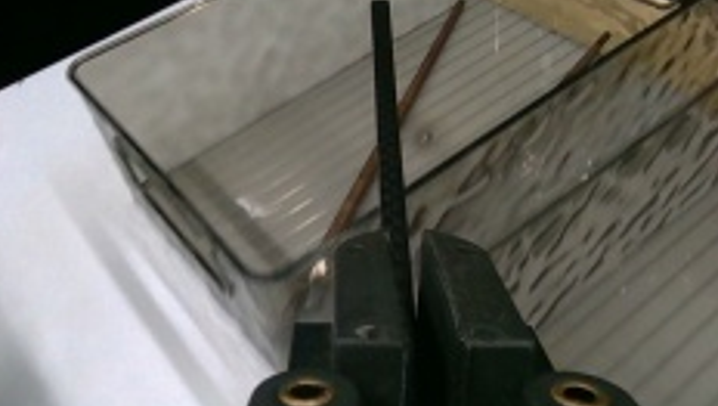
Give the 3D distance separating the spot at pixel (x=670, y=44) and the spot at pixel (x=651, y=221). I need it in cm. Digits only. 7.0
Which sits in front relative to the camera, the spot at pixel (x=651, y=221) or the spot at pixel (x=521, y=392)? spot at pixel (x=521, y=392)
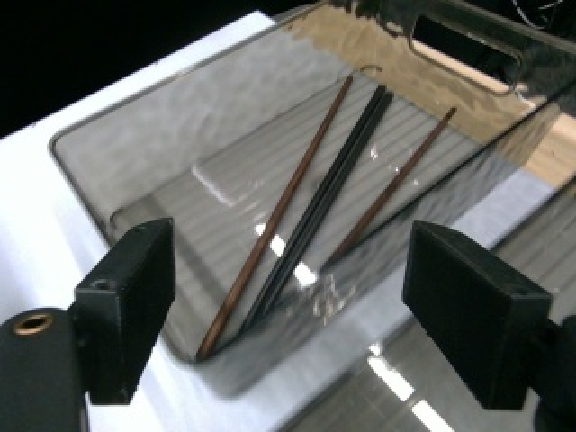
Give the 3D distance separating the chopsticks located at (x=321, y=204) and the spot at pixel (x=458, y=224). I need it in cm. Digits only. 8.5
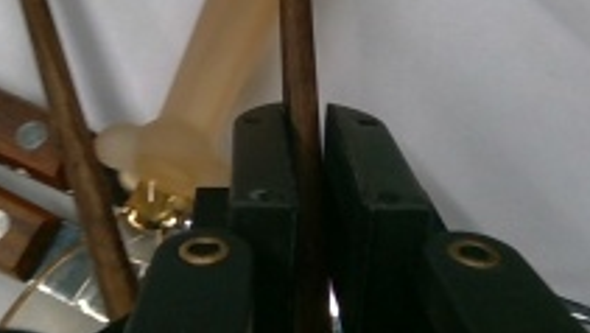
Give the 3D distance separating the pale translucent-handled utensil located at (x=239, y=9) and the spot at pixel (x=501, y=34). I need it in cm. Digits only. 6.3
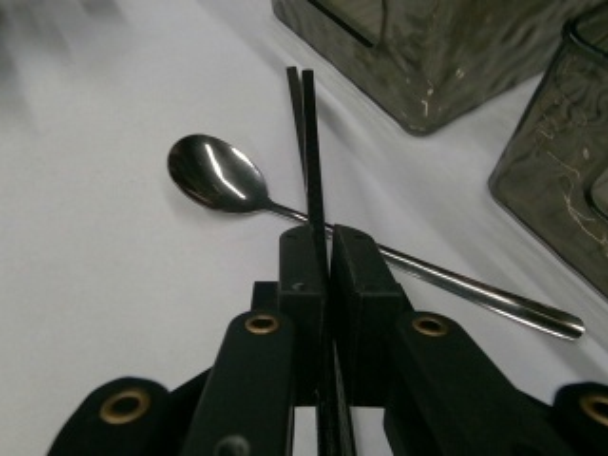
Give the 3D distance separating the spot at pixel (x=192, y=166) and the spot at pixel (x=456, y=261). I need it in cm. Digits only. 12.4
